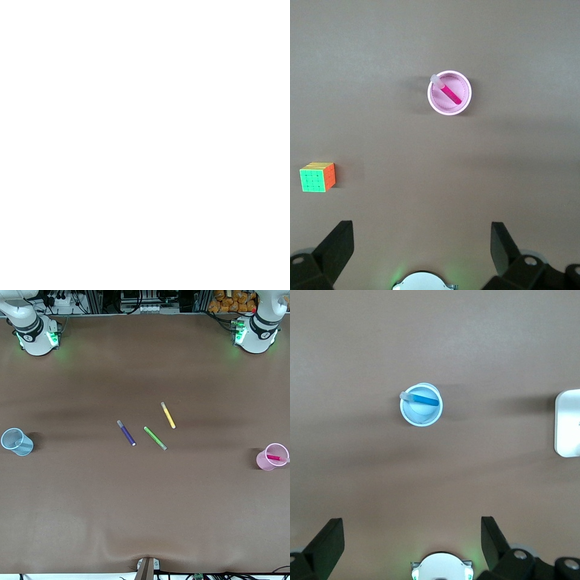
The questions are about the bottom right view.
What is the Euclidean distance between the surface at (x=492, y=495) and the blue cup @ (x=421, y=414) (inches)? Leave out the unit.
11.7
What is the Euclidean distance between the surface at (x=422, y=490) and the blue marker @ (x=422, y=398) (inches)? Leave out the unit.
10.1
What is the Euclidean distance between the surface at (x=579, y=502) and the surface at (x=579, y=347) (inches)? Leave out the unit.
15.9
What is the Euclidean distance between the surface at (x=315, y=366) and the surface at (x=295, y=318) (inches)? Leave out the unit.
4.5
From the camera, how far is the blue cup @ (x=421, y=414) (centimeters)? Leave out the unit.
58.2
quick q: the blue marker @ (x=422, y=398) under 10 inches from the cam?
No
